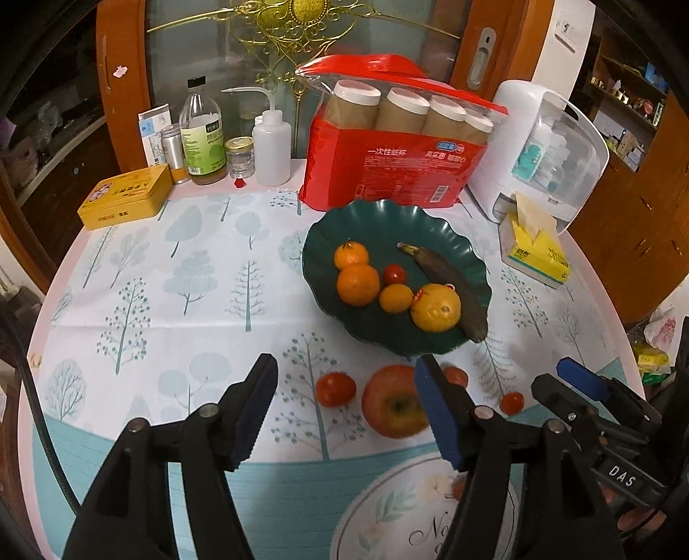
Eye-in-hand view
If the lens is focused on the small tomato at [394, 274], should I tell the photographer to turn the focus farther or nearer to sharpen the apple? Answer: nearer
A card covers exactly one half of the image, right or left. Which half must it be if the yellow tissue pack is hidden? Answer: right
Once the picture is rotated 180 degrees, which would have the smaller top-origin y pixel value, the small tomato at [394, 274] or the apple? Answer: the apple
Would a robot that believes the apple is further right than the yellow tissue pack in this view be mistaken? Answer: yes
